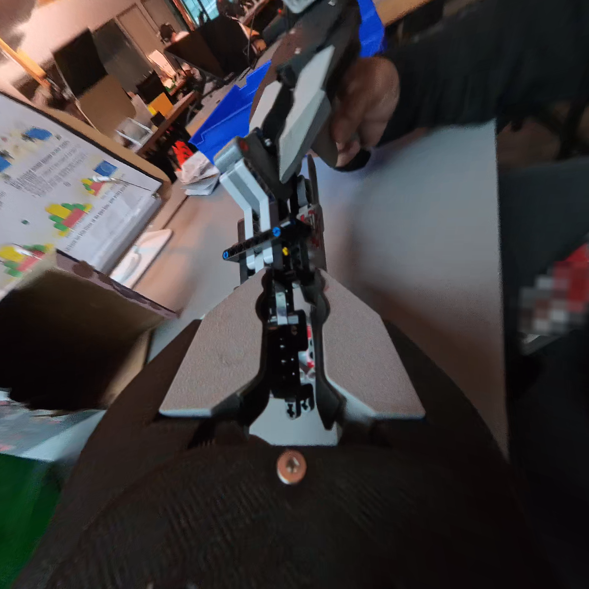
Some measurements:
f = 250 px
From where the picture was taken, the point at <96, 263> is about 37.7 cm away.
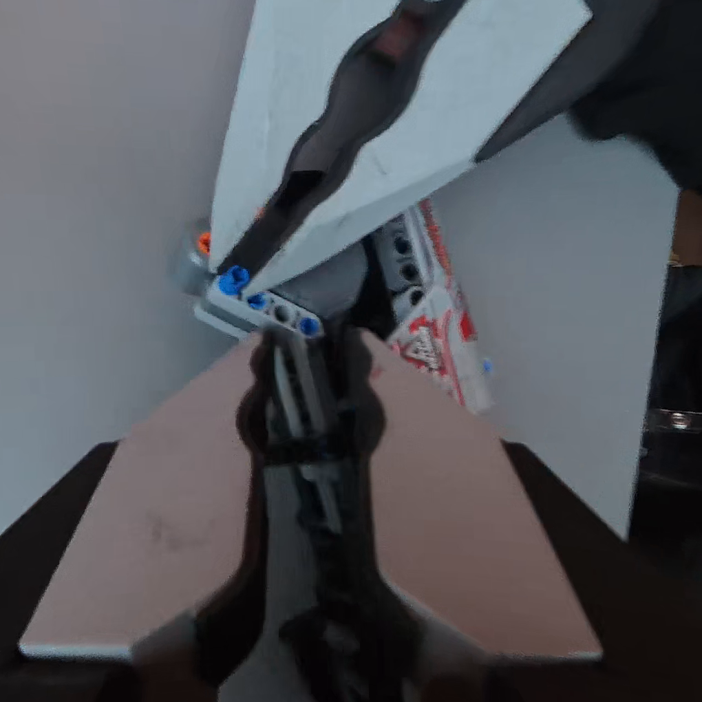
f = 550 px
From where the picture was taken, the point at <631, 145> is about 31.9 cm away.
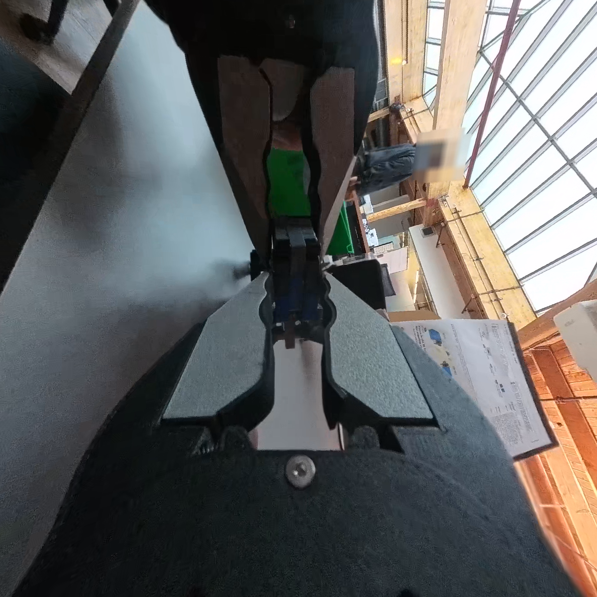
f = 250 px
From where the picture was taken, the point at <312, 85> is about 12.9 cm away.
